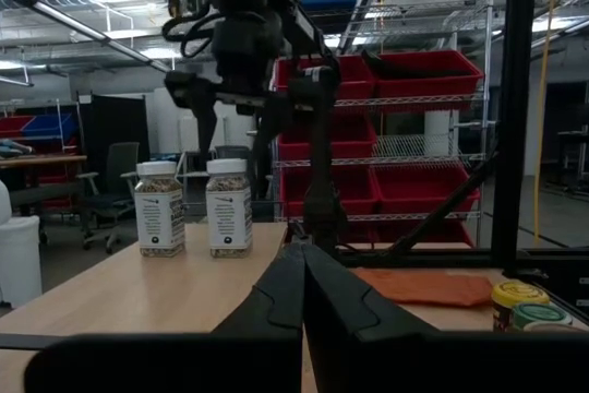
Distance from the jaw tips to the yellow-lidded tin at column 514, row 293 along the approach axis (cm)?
21.1 cm ahead.

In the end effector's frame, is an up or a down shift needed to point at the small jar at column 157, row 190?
You'd move down.

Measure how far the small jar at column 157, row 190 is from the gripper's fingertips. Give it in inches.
Estimated at 12.4 in.

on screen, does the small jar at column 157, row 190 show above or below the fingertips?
In the picture, the small jar at column 157, row 190 is above the fingertips.

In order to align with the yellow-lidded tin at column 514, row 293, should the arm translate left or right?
It's right for the yellow-lidded tin at column 514, row 293.

